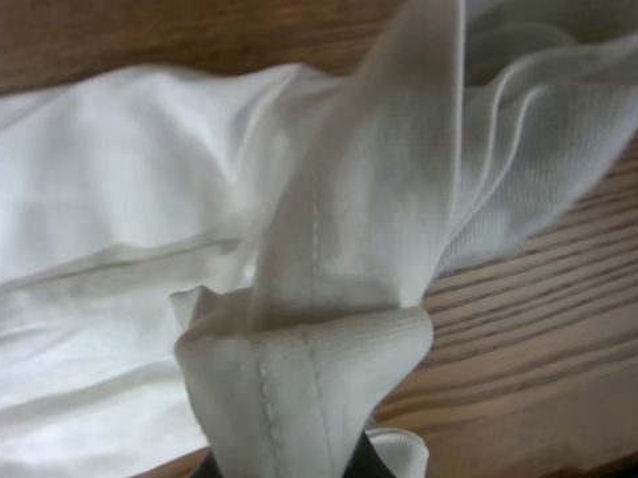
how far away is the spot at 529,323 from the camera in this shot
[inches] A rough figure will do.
9 in
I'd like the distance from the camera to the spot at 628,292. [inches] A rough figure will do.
9 in
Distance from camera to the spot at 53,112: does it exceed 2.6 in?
Yep
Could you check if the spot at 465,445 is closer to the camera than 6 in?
Nope
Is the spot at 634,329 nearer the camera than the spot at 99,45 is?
Nope
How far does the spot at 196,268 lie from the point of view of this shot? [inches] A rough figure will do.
6 in
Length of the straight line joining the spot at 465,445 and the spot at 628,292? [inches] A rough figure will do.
5 in
